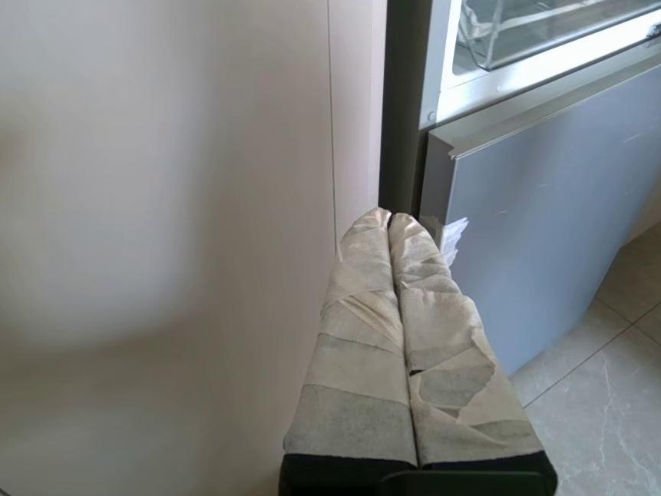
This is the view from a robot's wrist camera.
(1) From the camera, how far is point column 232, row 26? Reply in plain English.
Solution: It's about 40.9 centimetres away.
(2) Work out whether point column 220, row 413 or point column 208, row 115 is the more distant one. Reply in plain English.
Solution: My answer is point column 220, row 413.
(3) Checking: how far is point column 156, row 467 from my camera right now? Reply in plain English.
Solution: Roughly 72.7 centimetres from the viewpoint.
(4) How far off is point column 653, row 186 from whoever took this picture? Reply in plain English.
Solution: It's roughly 99.0 centimetres from the lens.
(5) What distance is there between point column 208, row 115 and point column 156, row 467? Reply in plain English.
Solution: That's roughly 53.4 centimetres.
